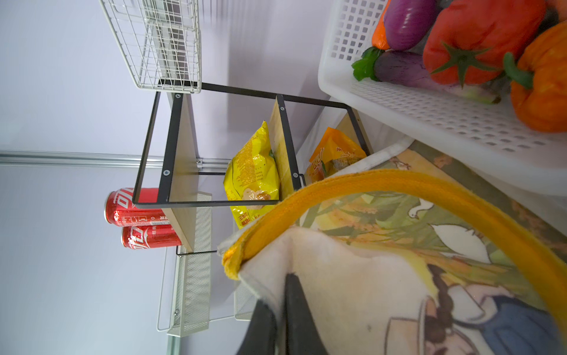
<question>In terms of depth, which comes first from the camera: point column 214, row 294 or point column 120, row 103?</question>
<answer>point column 120, row 103</answer>
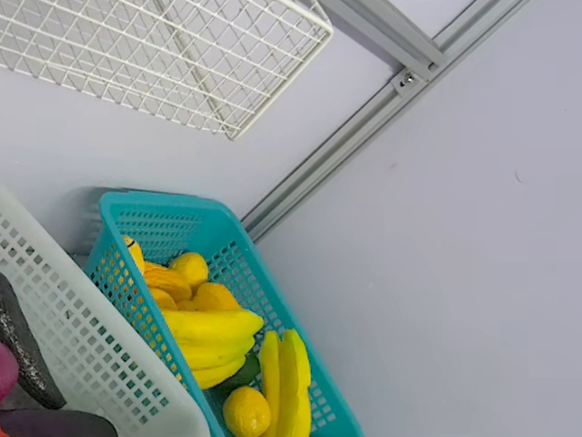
<question>In terms of depth, which comes first from the camera: point column 328, row 75 or point column 45, row 366?</question>
<answer>point column 45, row 366</answer>
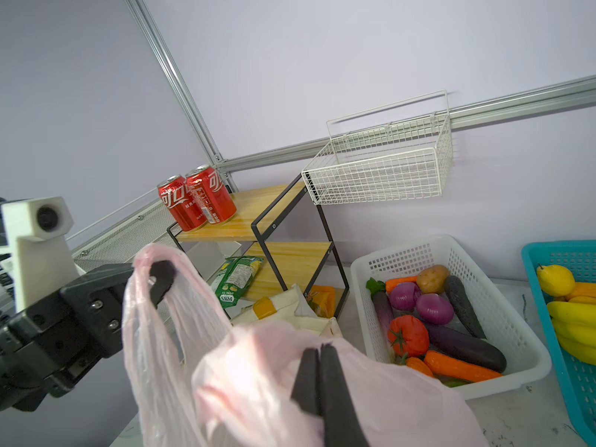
<question>In terms of depth, which comes first from the camera: point column 468, row 294 or point column 46, row 366?</question>
<answer>point column 46, row 366</answer>
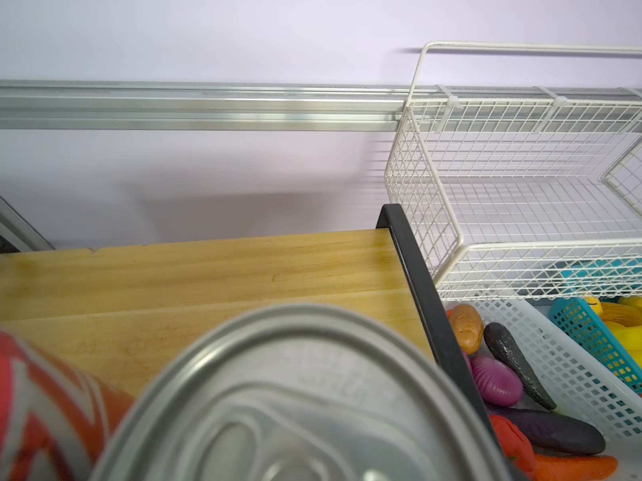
<question>In terms of depth, which comes first from the camera: point column 388, row 66 or point column 445, row 432?</question>
<answer>point column 445, row 432</answer>
